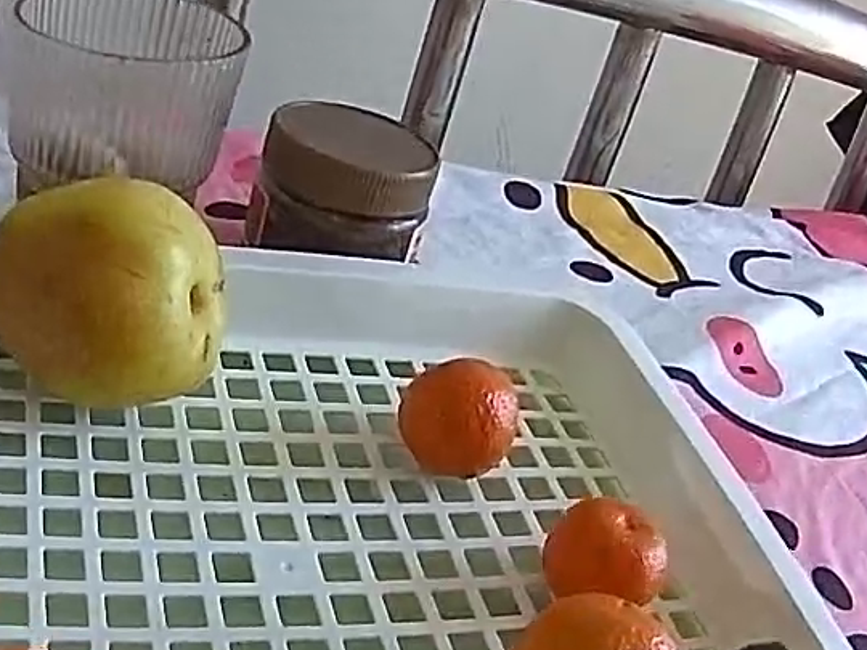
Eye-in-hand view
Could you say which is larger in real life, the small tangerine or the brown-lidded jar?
the brown-lidded jar
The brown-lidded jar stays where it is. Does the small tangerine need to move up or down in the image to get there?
up
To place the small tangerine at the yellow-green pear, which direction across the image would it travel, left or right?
left
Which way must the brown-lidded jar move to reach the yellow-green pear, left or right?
left
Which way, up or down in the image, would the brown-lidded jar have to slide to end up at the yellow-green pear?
down
